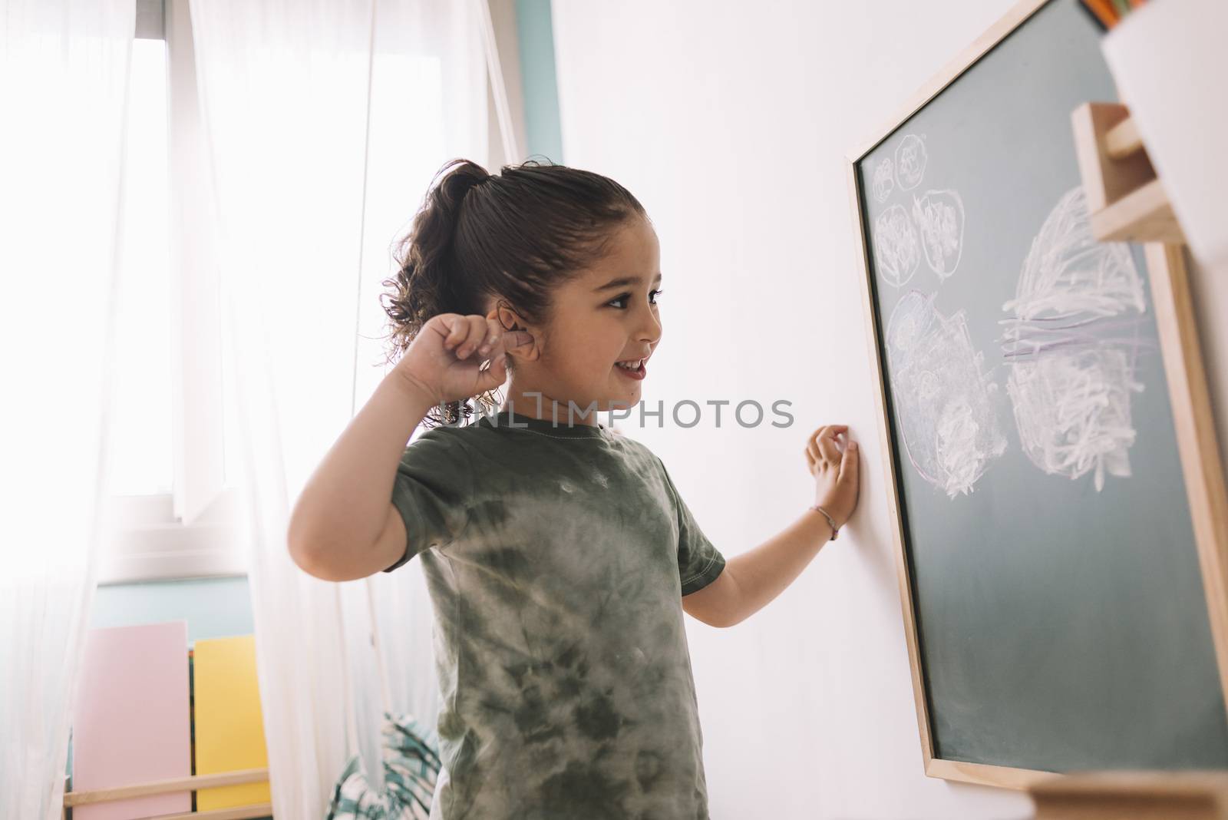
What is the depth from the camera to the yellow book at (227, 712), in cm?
159.4
